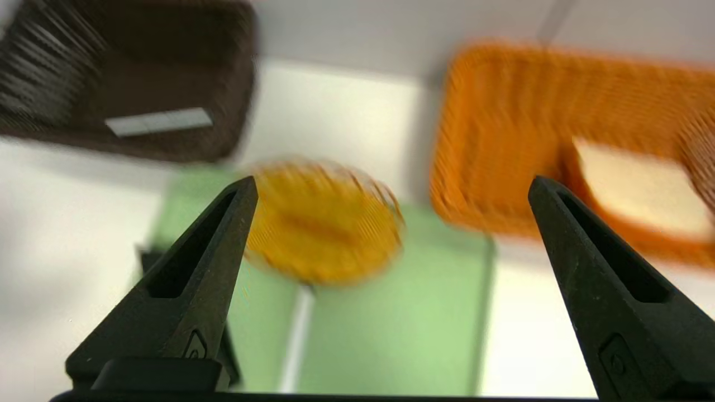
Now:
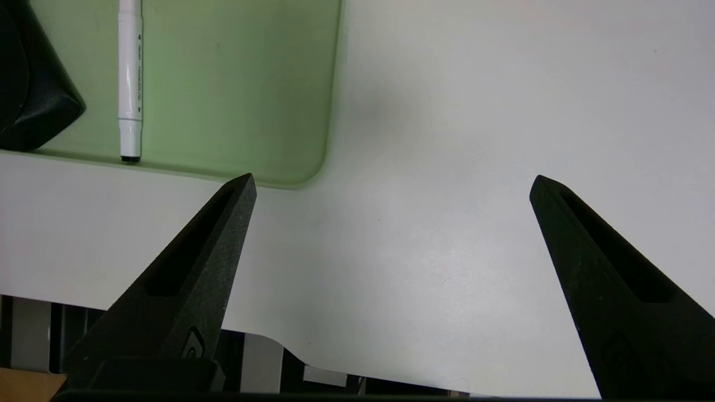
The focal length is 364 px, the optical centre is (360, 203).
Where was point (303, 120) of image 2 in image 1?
out of view
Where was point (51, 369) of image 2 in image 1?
out of view
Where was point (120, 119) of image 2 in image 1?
out of view
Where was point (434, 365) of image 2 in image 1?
out of view
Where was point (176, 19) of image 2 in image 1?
[333, 315]
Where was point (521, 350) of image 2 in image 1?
out of view
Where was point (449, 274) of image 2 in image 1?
out of view
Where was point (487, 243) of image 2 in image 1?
out of view
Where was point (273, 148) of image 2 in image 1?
out of view
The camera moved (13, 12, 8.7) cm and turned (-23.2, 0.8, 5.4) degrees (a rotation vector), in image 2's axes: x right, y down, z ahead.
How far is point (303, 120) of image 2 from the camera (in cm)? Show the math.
Same point in image 1: out of view, so can't triangulate
Depth by eye: about 31.4 cm
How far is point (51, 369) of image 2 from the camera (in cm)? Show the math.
Same point in image 1: out of view, so can't triangulate
Depth by eye: about 47.4 cm
